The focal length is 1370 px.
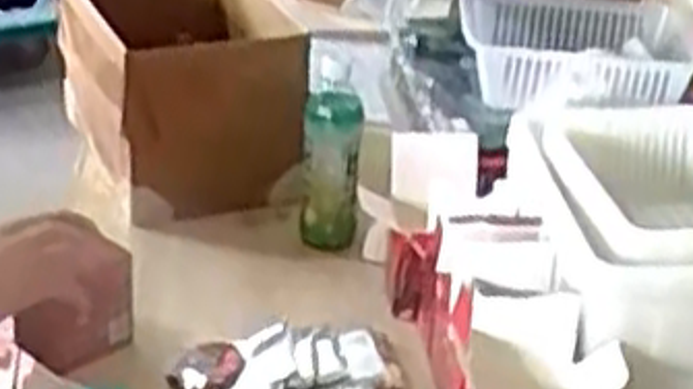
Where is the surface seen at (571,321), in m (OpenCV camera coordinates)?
(0.193, 0.109, 1.171)

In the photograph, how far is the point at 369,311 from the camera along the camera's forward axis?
142.9cm

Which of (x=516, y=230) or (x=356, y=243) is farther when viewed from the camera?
(x=356, y=243)

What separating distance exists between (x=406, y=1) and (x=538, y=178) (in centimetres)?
59.8

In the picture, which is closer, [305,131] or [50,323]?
[50,323]

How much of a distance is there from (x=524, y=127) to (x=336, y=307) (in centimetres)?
26.4

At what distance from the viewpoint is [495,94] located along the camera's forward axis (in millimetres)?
1499

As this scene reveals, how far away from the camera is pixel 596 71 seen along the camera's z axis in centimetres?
150.2

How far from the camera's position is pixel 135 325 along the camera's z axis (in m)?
1.379

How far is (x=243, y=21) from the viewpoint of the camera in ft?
5.478

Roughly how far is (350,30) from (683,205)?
1314 mm

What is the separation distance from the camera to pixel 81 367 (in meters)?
1.292

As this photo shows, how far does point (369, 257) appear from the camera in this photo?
4.871ft

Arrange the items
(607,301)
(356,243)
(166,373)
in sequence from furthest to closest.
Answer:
(356,243)
(166,373)
(607,301)

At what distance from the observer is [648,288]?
115.8 cm

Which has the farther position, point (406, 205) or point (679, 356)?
point (406, 205)

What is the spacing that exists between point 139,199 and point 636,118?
56.4 centimetres

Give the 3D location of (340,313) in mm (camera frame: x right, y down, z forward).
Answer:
(-6, 122, 1405)

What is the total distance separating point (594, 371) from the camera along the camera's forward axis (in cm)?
117.0

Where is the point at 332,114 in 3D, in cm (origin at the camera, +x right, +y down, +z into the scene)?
(-1.6, -8.6, 146.8)

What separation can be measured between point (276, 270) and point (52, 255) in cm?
30.6

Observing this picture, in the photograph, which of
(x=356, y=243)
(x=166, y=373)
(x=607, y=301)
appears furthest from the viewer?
(x=356, y=243)

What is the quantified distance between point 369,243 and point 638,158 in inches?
11.67
